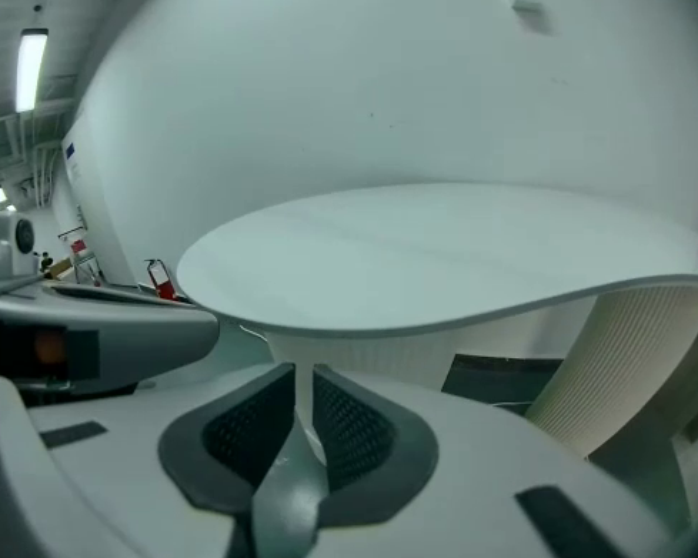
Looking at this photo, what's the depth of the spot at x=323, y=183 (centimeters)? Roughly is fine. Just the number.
69
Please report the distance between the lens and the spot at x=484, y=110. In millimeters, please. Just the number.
458
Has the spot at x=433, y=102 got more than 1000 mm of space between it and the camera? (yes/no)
no
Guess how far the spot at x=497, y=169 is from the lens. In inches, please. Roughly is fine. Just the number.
21
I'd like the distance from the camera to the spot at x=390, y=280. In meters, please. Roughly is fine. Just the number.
0.16
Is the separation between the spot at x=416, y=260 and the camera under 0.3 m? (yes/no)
yes
